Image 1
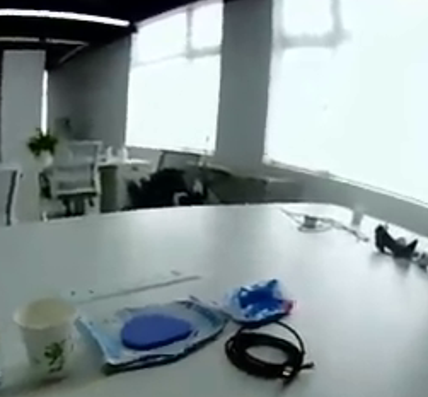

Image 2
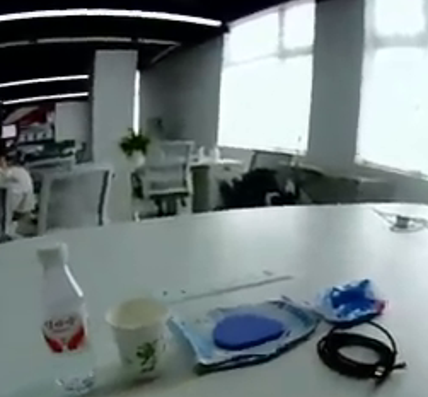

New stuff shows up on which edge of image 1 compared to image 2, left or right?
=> right
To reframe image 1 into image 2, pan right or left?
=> left
